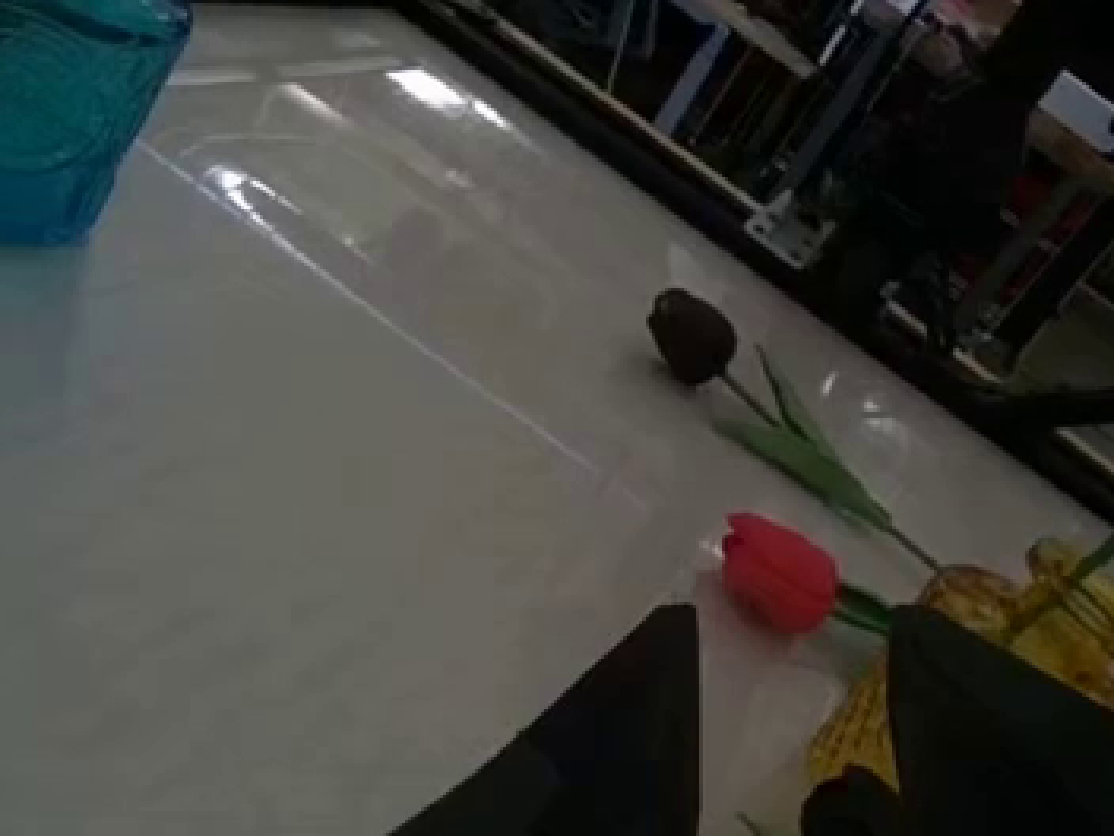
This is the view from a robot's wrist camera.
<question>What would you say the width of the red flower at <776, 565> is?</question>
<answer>0.032 meters</answer>
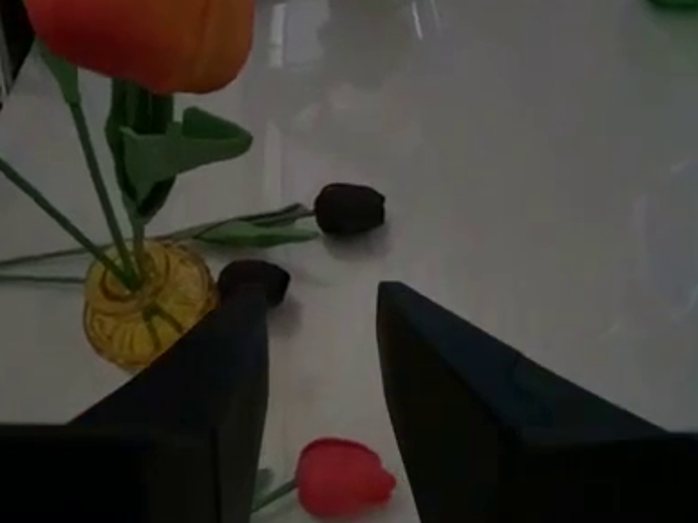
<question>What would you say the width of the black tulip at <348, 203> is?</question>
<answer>0.044 meters</answer>
